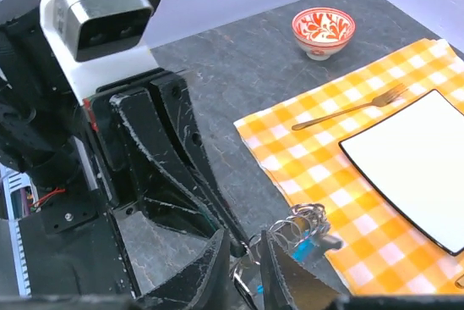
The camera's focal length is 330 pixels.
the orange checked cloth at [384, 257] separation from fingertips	32.5 cm
